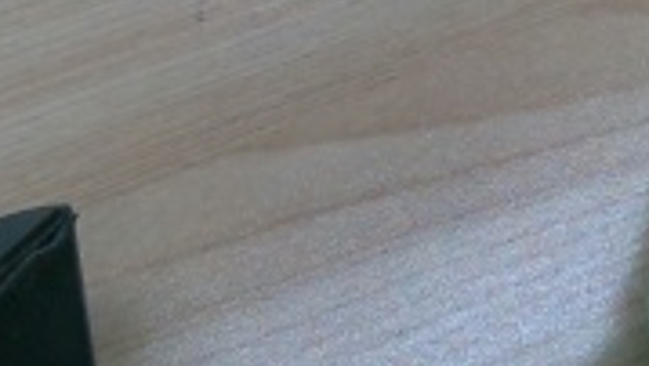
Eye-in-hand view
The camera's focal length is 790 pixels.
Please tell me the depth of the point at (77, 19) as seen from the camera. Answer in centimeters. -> The depth is 12.8cm.
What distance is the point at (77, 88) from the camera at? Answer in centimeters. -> Around 12.1cm.
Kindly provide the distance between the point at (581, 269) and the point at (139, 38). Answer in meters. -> Looks like 0.075m.
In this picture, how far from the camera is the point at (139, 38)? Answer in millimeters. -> 126mm.
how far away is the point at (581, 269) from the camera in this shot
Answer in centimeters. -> It's 10.3cm away.
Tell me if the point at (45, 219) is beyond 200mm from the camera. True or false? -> false
